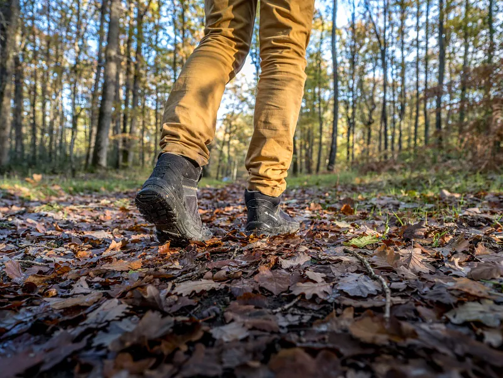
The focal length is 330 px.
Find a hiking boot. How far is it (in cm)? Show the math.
Position in the image: (173, 200)
Edge pixels: (165, 153), (181, 245)
Size in the image = √((181 − 165)² + (245 − 153)²) = 93 px
Real size ≈ 19.8 cm
Distance from the camera = focal length × real size / size in the image = 330 × 19.8 / 93 = 70.3 cm
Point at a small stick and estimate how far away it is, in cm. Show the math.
Position in the image: (376, 279)
Edge pixels: (347, 248), (389, 317)
Size in the image = √((389 − 347)² + (317 − 248)²) = 81 px
Real size ≈ 11.5 cm
Distance from the camera = focal length × real size / size in the image = 330 × 11.5 / 81 = 46.9 cm
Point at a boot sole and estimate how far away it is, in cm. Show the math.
Position in the image: (167, 216)
Edge pixels: (141, 189), (199, 240)
Size in the image = √((199 − 141)² + (240 − 189)²) = 77 px
Real size ≈ 16.1 cm
Distance from the camera = focal length × real size / size in the image = 330 × 16.1 / 77 = 69.0 cm
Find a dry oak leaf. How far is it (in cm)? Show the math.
Position in the image: (380, 329)
Edge pixels: (349, 326), (416, 333)
Size in the image = √((416 − 349)² + (333 − 326)²) = 67 px
Real size ≈ 7.4 cm
Distance from the camera = focal length × real size / size in the image = 330 × 7.4 / 67 = 36.4 cm
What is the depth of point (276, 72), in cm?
81.4
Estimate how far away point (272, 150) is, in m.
0.822
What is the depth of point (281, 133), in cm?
82.1
